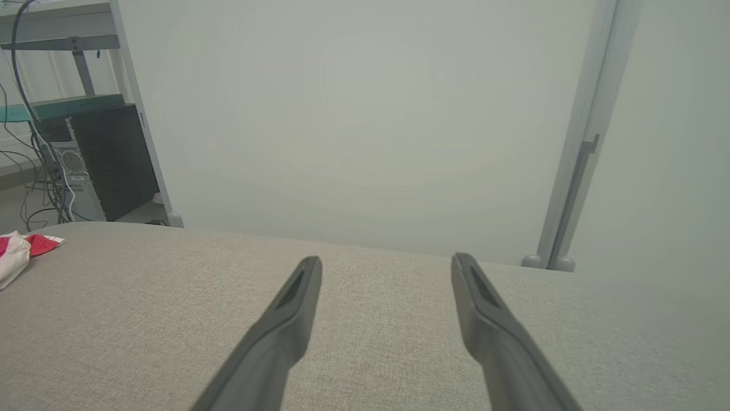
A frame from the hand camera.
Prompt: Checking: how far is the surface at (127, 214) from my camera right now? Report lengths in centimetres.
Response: 145.5 centimetres

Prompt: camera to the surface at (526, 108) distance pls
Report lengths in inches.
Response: 23.1 inches

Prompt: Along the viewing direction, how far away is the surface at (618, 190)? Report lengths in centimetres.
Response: 58.6 centimetres

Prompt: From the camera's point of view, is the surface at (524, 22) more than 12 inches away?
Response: yes

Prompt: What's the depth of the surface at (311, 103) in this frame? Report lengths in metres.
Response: 0.688 metres

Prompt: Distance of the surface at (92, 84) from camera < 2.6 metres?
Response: yes

